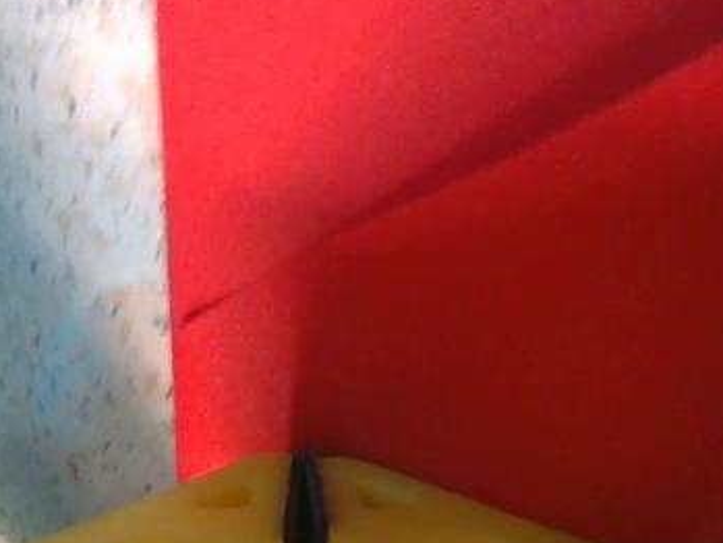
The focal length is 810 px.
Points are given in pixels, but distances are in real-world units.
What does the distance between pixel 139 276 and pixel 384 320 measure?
4.3cm

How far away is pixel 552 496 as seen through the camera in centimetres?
7.3

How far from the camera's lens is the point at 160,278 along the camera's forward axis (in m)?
0.104

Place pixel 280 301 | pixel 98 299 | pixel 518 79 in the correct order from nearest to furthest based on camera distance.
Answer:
pixel 518 79, pixel 280 301, pixel 98 299

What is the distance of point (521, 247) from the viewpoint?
66 mm

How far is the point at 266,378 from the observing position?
3.61 inches

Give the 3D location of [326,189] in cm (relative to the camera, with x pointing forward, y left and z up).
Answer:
(7.6, 0.3, 0.8)

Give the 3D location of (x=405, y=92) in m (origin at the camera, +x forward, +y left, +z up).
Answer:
(0.067, -0.004, 0.015)

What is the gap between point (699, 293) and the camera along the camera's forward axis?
5.9cm

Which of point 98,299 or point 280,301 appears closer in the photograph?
point 280,301

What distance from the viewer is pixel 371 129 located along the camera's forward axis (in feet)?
0.232

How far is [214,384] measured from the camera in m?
0.098

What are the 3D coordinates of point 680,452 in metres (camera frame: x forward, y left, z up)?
(0.064, -0.024, -0.013)

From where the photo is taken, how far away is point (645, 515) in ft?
0.224

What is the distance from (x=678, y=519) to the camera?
0.218 feet

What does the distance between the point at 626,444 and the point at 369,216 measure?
0.028 metres

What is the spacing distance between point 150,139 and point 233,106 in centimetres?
1.9

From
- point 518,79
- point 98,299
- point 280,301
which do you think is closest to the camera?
point 518,79

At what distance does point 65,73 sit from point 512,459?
0.072m

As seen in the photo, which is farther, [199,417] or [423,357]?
[199,417]

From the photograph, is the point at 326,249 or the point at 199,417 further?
the point at 199,417
